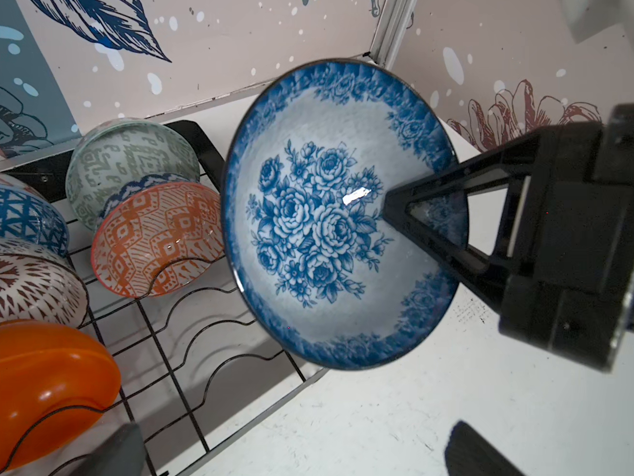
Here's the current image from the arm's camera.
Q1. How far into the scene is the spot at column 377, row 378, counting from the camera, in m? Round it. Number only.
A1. 0.32

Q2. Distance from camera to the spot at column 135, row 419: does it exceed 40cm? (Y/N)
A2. N.

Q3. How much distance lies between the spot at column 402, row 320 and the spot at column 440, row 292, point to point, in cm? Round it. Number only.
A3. 2

